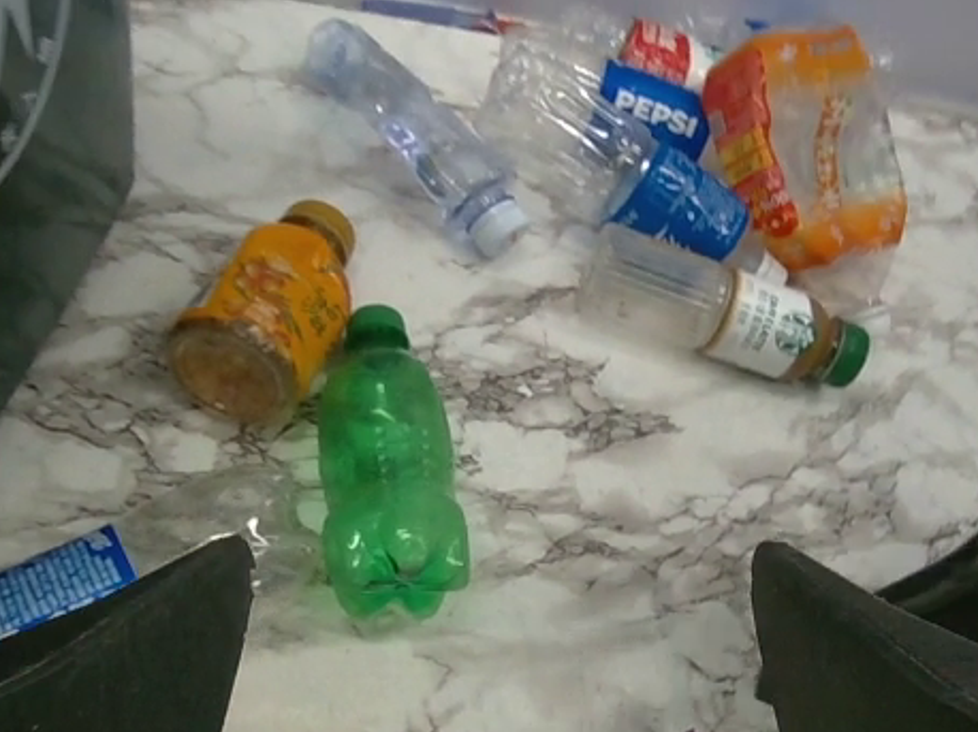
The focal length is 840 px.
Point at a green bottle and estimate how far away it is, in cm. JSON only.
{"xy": [396, 538], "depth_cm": 32.4}
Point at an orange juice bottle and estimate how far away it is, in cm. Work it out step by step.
Location: (255, 342)
Edge pixels: (225, 269), (328, 356)
Span in the image = sqrt((328 - 225)^2 + (356 - 269)^2) = 135 px
Real span ≈ 5.7 cm
Depth = focal length * real span / span in the image = 840 * 5.7 / 135 = 35.5 cm
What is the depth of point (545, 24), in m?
0.631
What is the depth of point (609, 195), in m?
0.501
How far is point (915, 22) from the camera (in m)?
0.675
